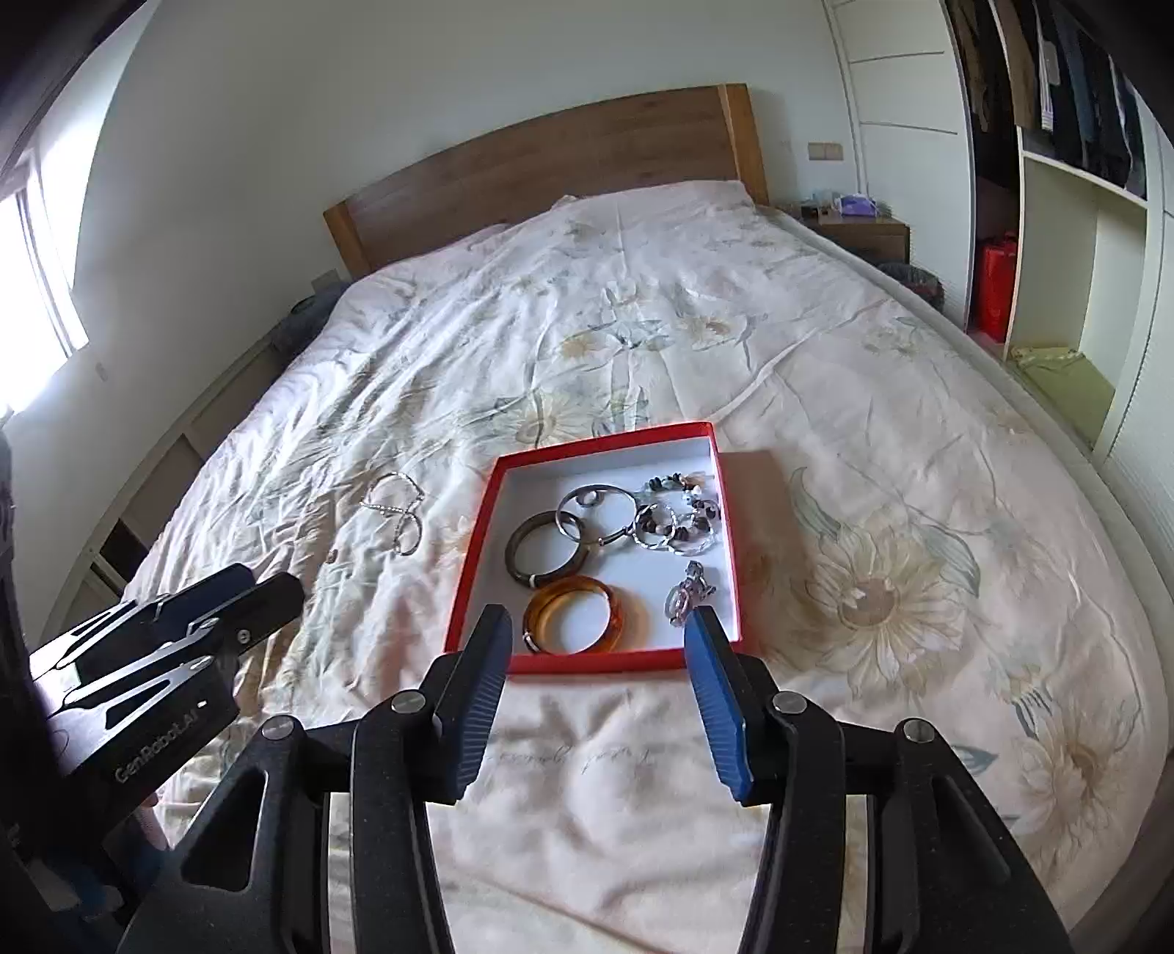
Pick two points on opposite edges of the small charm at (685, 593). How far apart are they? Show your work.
Actual size ≈ 4.0 cm
Edge pixels: (665, 615), (703, 575)
Apparent size = √((703 − 665)² + (615 − 575)²) = 55 px
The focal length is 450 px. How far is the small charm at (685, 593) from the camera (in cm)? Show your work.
Distance from the camera = focal length × actual size ÷ apparent size = 450 × 4.0 ÷ 55 = 32.7 cm
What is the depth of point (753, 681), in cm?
8.8
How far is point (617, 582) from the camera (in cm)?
34.2
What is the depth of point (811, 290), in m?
0.611
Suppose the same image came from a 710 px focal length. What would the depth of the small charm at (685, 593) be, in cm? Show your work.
Distance from the camera = focal length × actual size ÷ apparent size = 710 × 4.0 ÷ 55 = 51.6 cm
